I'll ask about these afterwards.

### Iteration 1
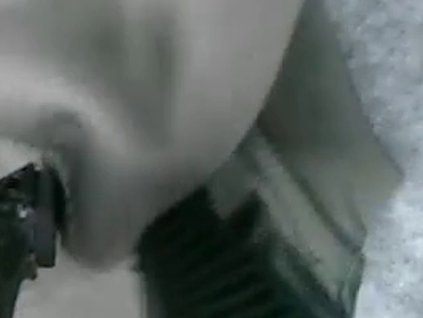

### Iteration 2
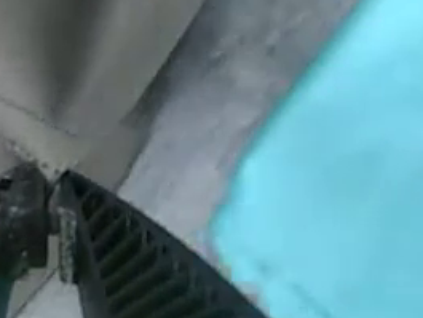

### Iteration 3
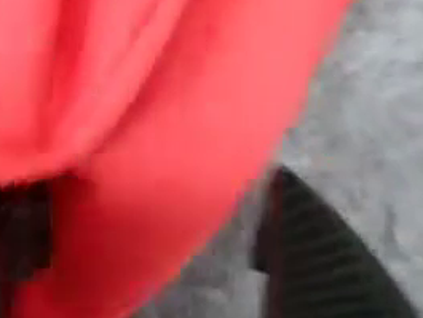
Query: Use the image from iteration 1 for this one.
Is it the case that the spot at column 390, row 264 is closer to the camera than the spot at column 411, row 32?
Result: No
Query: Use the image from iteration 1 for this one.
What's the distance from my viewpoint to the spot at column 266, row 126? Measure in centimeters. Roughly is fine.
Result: 14 cm

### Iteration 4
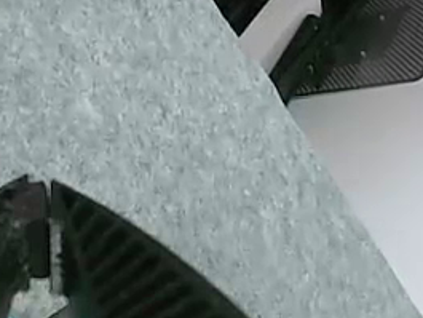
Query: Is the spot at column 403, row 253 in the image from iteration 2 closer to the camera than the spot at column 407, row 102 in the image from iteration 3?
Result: No
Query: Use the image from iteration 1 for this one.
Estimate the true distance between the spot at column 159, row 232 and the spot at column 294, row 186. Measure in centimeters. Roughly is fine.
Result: 4 cm
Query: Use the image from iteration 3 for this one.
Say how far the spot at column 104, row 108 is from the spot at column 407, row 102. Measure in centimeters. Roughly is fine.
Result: 7 cm
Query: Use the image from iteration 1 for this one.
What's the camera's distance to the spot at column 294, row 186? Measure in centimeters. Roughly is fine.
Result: 14 cm
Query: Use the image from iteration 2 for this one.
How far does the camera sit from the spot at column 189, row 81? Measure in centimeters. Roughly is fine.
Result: 28 cm
